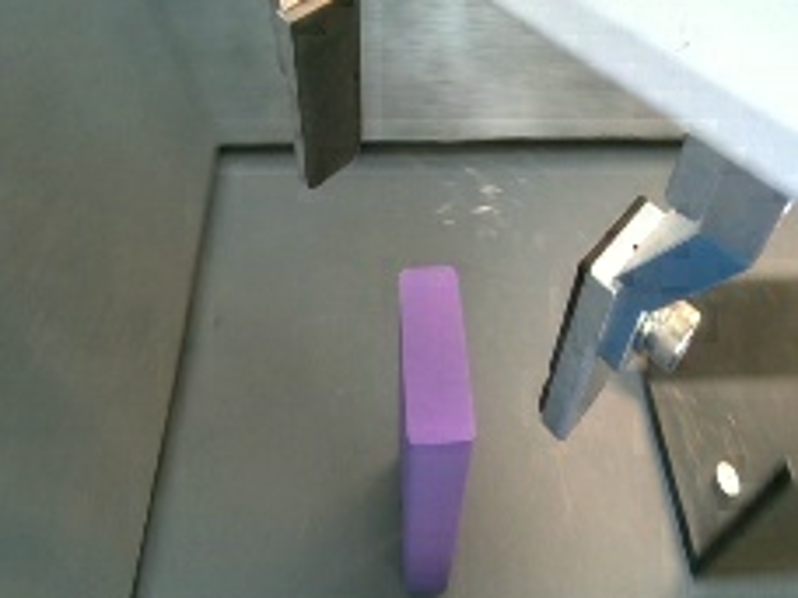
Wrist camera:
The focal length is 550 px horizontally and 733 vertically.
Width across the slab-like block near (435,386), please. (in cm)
2.1cm
